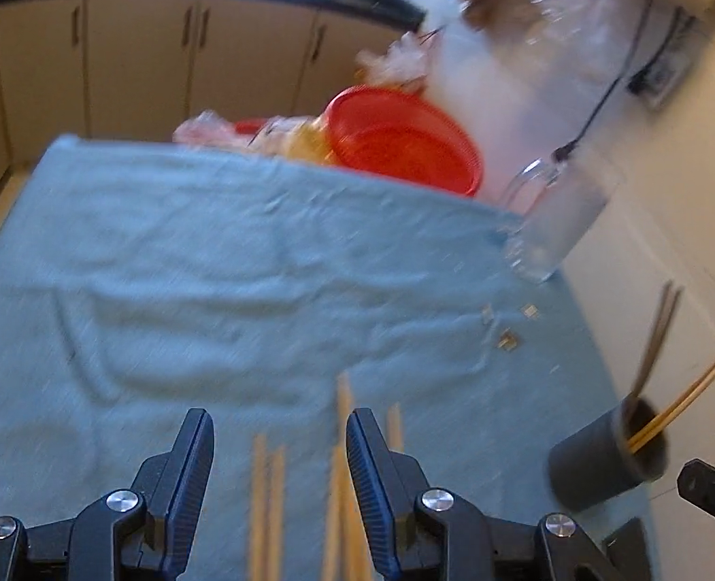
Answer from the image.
Need the closer of the point at <250, 239> and the point at <173, 360> to the camera.
the point at <173, 360>
which one closer to camera, the point at <523, 60> or the point at <479, 263>?
the point at <479, 263>
What's the depth to the point at <481, 187>? A rough figure will do.
95 centimeters
